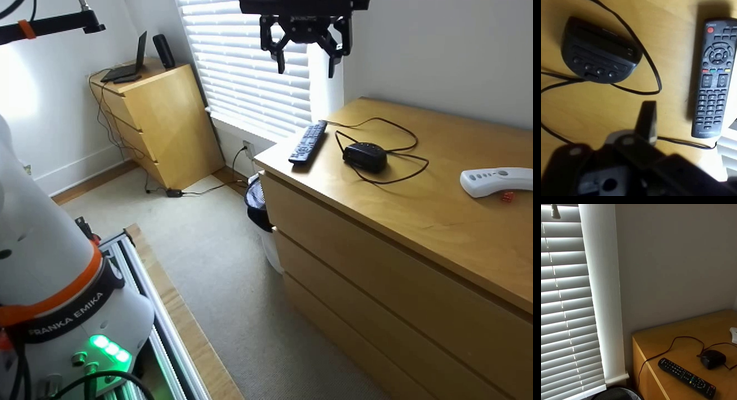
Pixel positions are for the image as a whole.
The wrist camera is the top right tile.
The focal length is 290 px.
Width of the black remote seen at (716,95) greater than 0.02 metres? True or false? true
